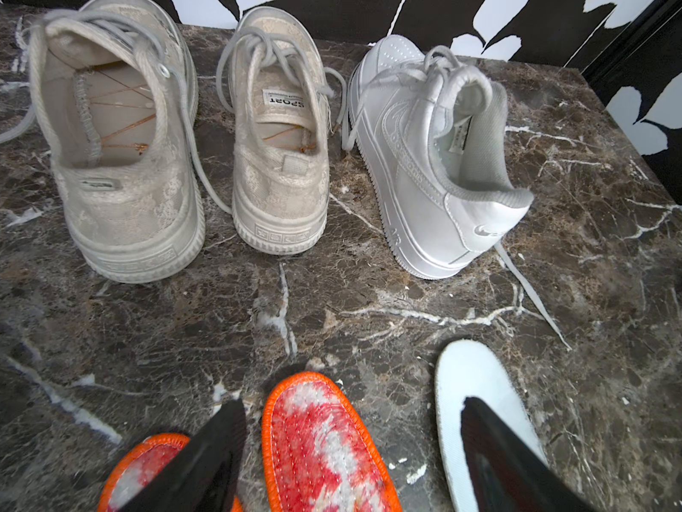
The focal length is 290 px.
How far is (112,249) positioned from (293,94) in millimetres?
175

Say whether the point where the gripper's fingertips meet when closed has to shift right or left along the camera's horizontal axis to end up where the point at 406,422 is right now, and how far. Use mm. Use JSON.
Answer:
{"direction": "right", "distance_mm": 48}

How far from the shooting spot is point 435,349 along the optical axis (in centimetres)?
25.1

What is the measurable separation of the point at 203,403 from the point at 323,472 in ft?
0.295

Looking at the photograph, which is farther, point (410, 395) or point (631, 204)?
point (631, 204)

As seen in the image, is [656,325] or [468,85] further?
[656,325]

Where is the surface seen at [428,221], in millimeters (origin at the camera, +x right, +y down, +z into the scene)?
(69, -26, 223)

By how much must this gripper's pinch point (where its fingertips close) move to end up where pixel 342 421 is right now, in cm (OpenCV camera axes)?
(-0.2, 6.0, 10.8)

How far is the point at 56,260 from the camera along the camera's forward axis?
0.685 feet

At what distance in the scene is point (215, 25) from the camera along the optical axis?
353mm

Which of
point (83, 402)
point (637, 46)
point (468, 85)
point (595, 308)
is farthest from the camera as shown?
point (637, 46)

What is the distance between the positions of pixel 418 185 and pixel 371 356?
5.26 inches

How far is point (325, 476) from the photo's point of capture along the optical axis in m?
0.190

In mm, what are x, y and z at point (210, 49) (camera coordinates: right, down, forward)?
(-148, -221, 326)

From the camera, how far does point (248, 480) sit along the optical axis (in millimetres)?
187

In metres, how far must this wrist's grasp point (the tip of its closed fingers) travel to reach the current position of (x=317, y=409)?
0.121

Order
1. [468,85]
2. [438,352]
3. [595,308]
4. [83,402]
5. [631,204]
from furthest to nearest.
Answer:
[631,204] → [595,308] → [438,352] → [468,85] → [83,402]

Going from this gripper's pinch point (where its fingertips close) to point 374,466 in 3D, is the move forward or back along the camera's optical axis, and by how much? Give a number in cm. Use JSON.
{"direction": "forward", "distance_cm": 10.2}

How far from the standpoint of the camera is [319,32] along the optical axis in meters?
0.392

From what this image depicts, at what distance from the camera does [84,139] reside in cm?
21.6

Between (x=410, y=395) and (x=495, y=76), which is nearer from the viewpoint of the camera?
(x=410, y=395)

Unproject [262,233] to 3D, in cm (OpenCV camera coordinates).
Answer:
(-5.8, -1.6, 21.6)

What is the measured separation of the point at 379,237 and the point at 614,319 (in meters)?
0.282

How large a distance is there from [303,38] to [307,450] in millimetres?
342

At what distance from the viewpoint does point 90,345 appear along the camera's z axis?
0.195 meters

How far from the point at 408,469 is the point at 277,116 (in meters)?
0.277

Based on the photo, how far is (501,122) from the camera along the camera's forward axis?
0.763 ft
